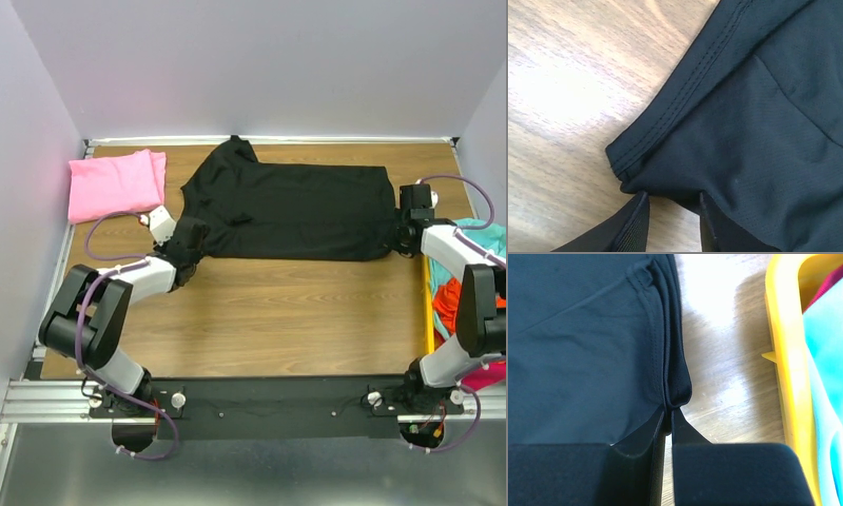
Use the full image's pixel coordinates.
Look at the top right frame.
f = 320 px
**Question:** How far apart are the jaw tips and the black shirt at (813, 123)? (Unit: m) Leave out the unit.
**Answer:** 0.094

